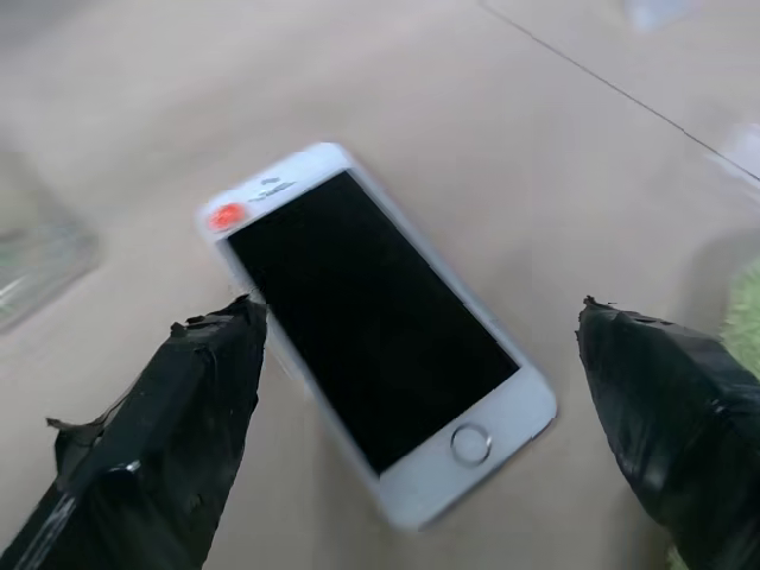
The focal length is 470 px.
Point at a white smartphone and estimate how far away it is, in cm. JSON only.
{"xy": [328, 225], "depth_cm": 15.1}
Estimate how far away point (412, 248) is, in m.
0.145
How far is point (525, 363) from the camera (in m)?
0.123
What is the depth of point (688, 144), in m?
0.158
